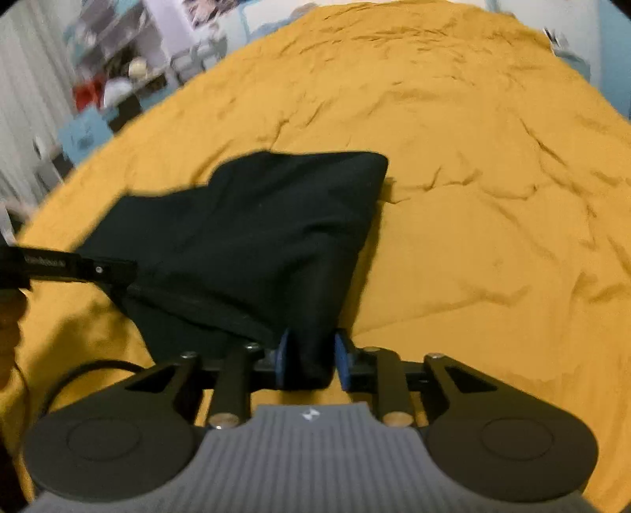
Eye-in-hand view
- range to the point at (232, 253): 17.7 cm
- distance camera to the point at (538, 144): 23.3 cm
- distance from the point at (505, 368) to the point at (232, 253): 16.4 cm
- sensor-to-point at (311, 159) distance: 21.7 cm
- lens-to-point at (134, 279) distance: 19.1 cm
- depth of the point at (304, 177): 21.5 cm
